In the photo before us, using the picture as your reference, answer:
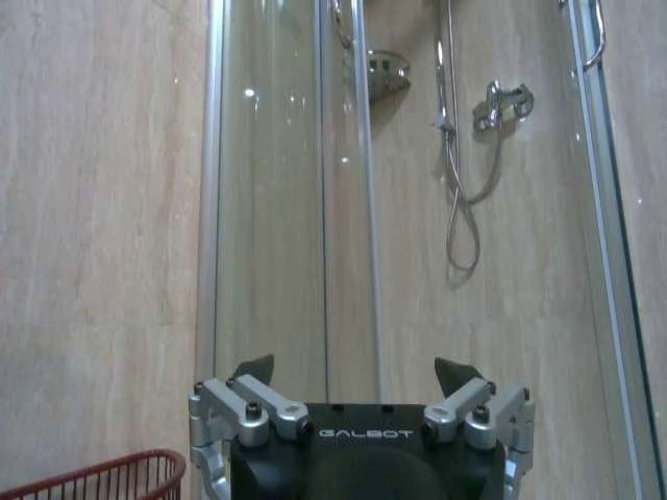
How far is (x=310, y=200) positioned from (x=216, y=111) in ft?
1.274

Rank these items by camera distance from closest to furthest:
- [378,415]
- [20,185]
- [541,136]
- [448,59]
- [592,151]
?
1. [378,415]
2. [20,185]
3. [592,151]
4. [541,136]
5. [448,59]

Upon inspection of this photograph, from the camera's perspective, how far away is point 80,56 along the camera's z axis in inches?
26.62

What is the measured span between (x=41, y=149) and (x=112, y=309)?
0.808 ft

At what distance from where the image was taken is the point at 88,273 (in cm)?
64.1

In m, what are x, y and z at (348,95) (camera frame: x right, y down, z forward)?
(0.018, -0.233, 0.672)

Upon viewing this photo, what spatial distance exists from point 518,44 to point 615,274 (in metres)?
0.869

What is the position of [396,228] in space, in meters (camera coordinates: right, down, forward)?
(0.242, -0.078, 1.457)

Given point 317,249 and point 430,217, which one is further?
point 430,217

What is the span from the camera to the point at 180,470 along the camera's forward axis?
1.842 ft

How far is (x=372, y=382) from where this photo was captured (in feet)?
1.882

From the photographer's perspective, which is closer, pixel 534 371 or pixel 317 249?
pixel 317 249

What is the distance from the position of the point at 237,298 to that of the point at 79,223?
31.3 cm

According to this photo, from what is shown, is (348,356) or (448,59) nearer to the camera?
(348,356)

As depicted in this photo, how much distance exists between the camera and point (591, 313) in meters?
0.981

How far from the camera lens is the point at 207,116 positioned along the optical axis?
0.881 m

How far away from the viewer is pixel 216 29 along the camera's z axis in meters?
0.921

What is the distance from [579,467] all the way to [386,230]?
878 mm

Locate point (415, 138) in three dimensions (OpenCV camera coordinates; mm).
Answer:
(327, -373, 1478)

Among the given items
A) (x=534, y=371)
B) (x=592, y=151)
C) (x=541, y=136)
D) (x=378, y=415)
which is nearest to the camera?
(x=378, y=415)

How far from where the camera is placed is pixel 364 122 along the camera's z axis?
2.139 ft

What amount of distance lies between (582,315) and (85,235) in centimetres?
132.6

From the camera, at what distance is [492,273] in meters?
1.228
